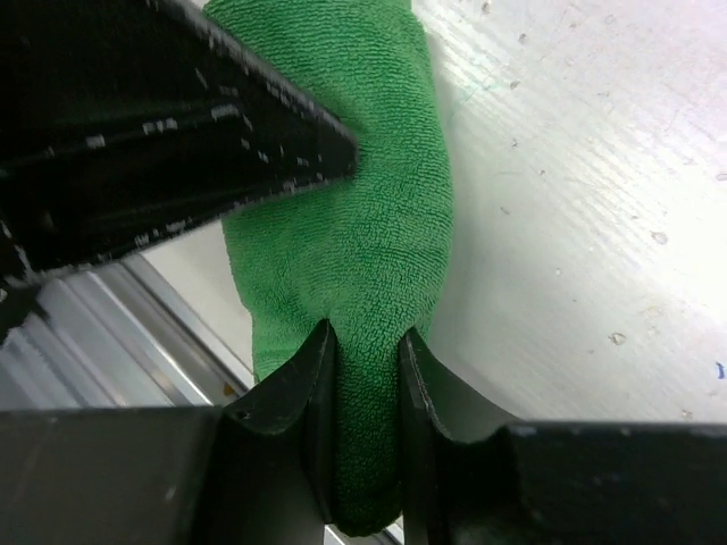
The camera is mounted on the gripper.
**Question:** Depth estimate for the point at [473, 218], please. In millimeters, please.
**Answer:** 164 mm

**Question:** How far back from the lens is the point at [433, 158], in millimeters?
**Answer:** 136 mm

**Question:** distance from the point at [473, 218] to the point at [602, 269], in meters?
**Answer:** 0.047 m

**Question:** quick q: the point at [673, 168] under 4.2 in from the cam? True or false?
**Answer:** False

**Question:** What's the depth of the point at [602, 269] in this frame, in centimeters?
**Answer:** 15.1 cm

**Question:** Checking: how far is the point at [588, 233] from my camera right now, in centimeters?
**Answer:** 15.1 cm

